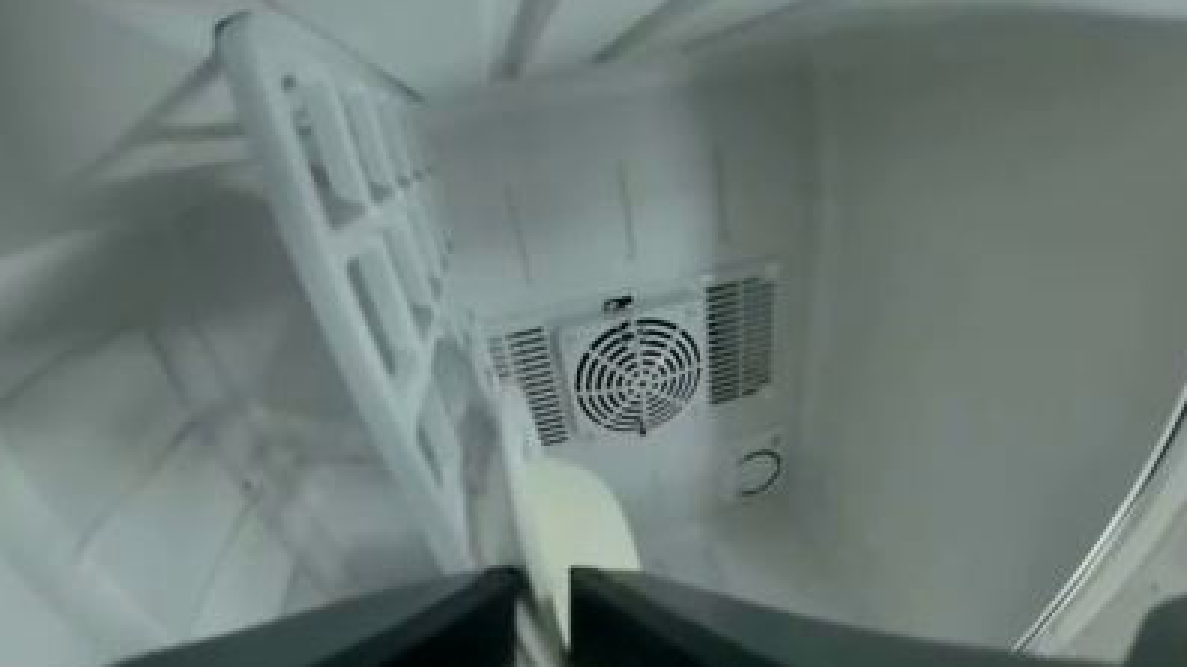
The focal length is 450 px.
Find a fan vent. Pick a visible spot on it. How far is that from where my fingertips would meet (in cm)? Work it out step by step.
Where the fingertips would meet: pixel (579, 556), depth: about 11.0 cm
Fan vent: pixel (641, 375), depth: about 26.7 cm
Forward = object depth - fingertip depth = 26.7 - 11.0 = 15.7 cm
Right of the fingertips: about 4.8 cm
Down from the fingertips: about -3.7 cm
Distance = sqrt(forward^2 + right^2 + down^2) = sqrt(15.7^2 + 4.8^2 + (-3.7)^2) = 16.8 cm
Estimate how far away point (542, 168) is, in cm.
22.0
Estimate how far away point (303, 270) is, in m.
0.063
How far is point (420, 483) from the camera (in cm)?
9.9
